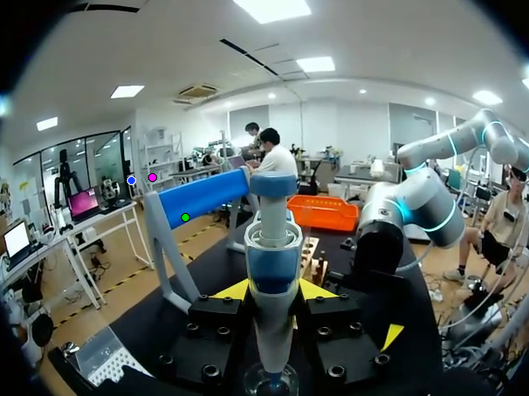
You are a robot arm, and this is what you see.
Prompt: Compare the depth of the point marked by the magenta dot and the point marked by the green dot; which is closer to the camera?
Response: The point marked by the green dot, by the look of it.

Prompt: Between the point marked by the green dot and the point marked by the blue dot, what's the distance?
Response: Close to 5.83 m.

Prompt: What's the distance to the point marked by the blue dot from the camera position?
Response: Depth: 4.59 m.

